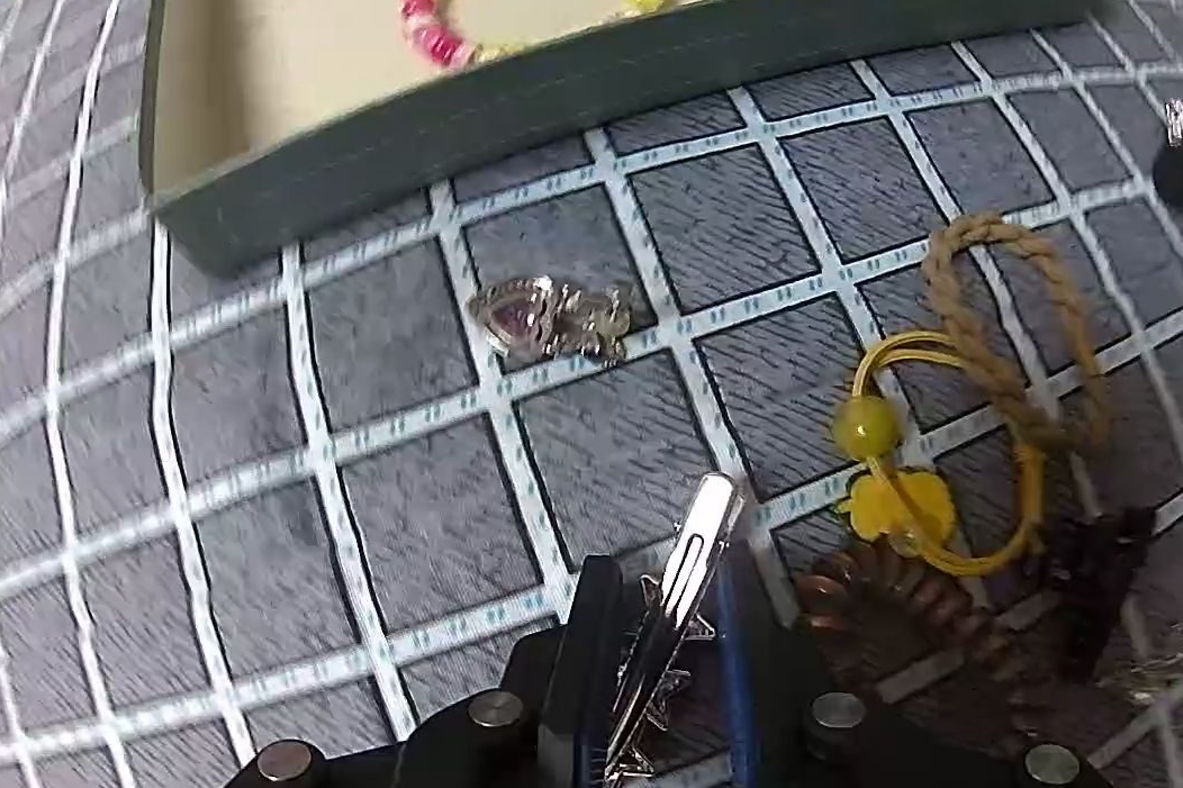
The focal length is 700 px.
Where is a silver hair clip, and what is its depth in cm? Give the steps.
Location: (535, 317)
Opposite edges: (472, 318), (631, 318)
Size in the image = 631 − 472 = 159 px
True size ≈ 3.4 cm
Distance = focal length × true size ÷ size in the image = 700 × 3.4 ÷ 159 = 15.0 cm
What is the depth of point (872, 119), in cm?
16.7
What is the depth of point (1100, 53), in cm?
19.0
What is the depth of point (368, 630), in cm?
12.2
